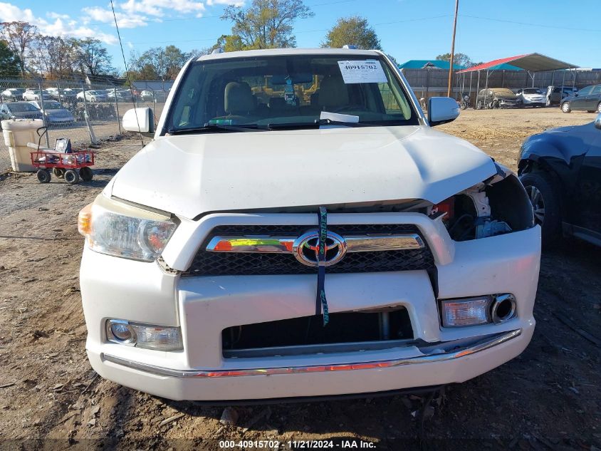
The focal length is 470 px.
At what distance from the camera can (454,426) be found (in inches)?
90.9

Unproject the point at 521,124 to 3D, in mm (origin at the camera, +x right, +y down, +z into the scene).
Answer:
(9324, -4264, 20008)

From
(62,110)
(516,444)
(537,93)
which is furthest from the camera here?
(537,93)

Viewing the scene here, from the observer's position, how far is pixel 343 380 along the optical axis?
1.86m

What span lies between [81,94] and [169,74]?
25.0 meters

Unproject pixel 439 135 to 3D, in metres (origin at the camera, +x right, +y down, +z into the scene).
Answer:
(0.86, -0.56, 2.93)

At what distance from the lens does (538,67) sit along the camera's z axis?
1707 inches

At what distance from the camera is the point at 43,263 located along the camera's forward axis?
465 centimetres

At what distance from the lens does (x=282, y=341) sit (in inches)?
78.2

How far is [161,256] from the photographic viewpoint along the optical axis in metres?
1.89

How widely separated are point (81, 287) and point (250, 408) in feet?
3.50

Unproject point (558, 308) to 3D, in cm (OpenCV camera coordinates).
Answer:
(192, 62, 352)

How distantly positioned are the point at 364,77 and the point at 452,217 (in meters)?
1.58

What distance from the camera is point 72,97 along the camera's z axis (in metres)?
15.6

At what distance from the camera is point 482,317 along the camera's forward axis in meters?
2.04

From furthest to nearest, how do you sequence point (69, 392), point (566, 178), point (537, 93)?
point (537, 93) > point (566, 178) > point (69, 392)

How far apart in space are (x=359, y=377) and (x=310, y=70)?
2.54m

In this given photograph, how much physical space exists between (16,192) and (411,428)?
8.40 metres

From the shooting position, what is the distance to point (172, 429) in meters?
2.32

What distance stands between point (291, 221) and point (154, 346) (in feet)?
2.49

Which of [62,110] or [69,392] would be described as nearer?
[69,392]

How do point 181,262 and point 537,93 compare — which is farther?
point 537,93

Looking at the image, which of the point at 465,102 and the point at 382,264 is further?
the point at 465,102
